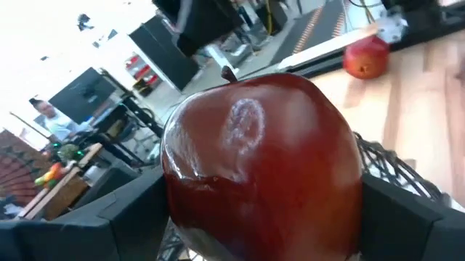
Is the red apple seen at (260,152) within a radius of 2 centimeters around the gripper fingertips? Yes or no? no
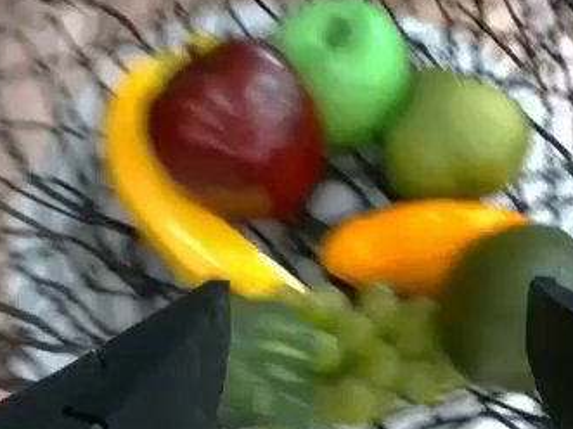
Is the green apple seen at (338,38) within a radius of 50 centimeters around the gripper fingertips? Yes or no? yes
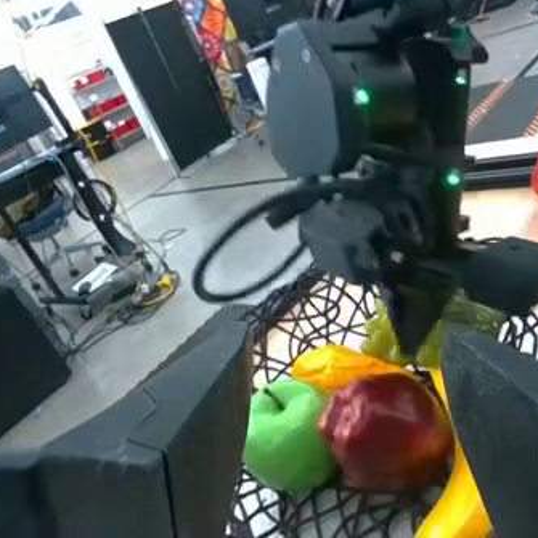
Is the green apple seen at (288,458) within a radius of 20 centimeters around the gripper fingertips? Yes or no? no
